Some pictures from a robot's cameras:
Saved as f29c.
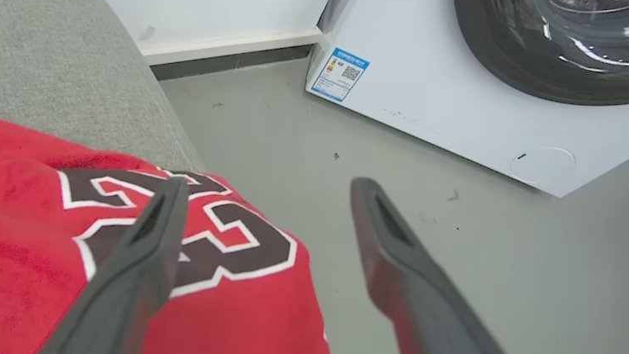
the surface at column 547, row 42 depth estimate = 69.0 cm
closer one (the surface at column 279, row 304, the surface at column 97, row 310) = The surface at column 97, row 310
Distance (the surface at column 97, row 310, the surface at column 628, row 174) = 154.2 cm
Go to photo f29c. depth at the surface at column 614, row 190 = 121.0 cm
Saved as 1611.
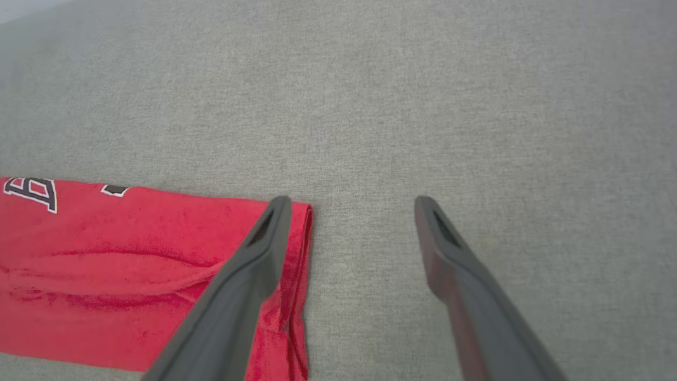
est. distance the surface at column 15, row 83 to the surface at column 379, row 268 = 48.8 cm
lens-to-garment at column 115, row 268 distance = 23.8 cm
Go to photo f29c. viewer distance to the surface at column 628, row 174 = 128.5 cm
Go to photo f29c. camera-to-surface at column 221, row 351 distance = 14.0 cm
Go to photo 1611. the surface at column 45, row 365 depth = 24.8 cm
